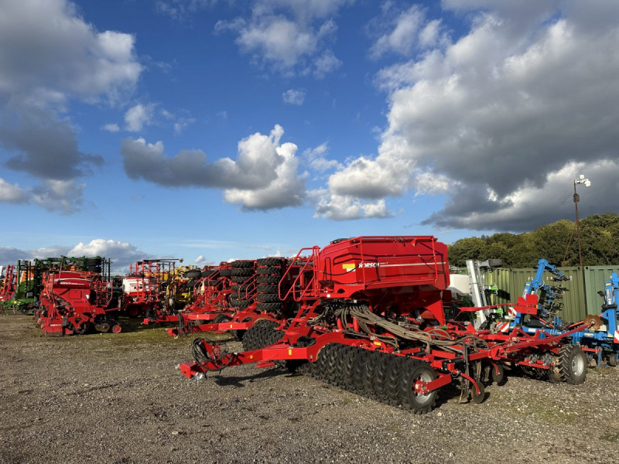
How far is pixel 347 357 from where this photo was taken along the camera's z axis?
773cm

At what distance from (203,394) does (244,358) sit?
96 centimetres

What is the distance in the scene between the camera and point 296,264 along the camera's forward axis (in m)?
12.8

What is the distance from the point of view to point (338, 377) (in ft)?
25.8

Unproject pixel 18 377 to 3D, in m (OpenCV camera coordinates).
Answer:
(-6.24, 3.11, 9.37)

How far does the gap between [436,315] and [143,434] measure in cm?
637

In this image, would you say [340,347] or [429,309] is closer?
[340,347]

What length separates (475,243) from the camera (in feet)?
187

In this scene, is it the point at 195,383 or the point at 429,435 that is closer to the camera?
the point at 429,435

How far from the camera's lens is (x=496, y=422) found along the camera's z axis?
620 centimetres

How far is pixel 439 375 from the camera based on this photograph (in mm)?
6992

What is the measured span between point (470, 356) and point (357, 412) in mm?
2059

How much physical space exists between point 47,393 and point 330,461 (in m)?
5.86

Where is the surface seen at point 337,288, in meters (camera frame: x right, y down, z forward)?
(0.59, 1.18, 9.18)

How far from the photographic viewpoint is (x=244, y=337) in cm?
1109

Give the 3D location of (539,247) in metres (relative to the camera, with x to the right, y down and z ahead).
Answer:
(24.63, 1.61, 46.69)

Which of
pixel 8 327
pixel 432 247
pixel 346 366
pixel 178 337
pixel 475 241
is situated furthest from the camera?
pixel 475 241

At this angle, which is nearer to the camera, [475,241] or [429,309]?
[429,309]

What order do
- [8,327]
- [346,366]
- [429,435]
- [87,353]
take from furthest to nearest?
[8,327] > [87,353] > [346,366] > [429,435]

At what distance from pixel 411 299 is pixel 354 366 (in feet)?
8.69

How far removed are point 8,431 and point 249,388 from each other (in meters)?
3.71

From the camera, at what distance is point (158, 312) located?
21.1 meters

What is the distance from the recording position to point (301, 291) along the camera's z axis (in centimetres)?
1031
